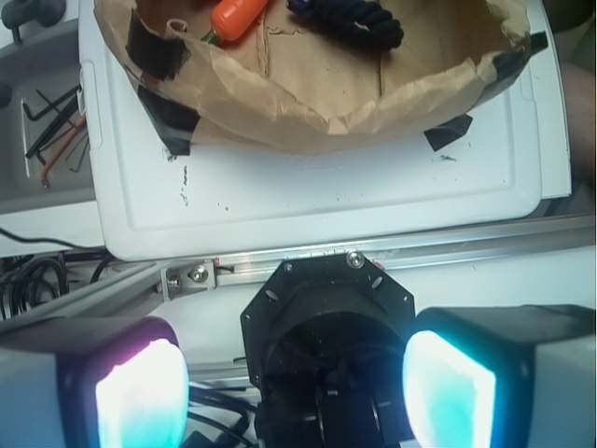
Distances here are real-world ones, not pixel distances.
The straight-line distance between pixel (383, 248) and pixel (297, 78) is 17.3 centimeters.
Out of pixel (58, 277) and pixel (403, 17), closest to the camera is pixel (403, 17).
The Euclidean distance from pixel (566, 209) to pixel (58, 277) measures 57.0 centimeters.
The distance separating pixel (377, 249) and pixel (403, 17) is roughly 20.8 centimeters.
